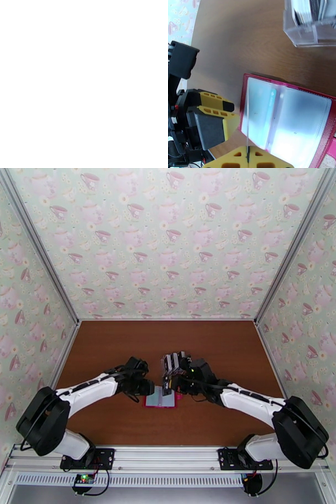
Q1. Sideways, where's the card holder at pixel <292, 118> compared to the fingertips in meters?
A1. right by 0.046 m

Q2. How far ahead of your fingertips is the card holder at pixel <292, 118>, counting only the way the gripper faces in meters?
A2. 0.056 m

